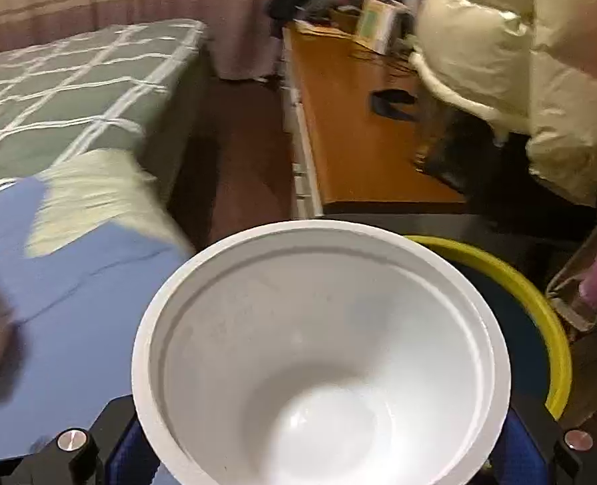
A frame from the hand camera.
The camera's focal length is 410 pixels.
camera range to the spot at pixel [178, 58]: 137.9 centimetres
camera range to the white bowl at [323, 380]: 12.0 centimetres
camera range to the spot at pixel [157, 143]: 112.7 centimetres
